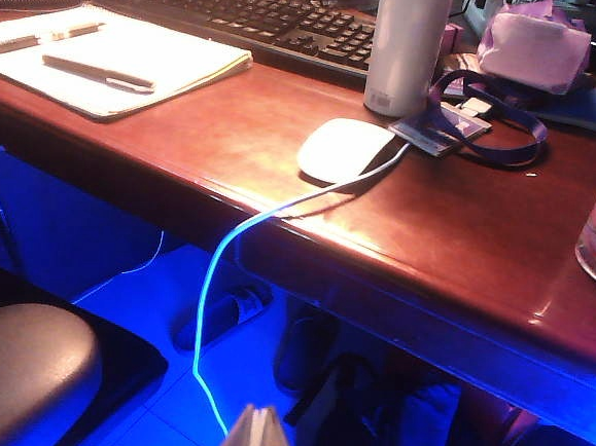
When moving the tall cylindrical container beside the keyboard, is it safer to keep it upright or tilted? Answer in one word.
Upright
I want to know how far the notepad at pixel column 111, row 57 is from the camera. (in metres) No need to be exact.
~0.53 metres
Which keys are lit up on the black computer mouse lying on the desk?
The computer mouse on the desk is white, not black, and it has no lit keys.
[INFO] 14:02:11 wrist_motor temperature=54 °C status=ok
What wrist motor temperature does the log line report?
54 °C
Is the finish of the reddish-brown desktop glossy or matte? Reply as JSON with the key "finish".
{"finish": "glossy"}
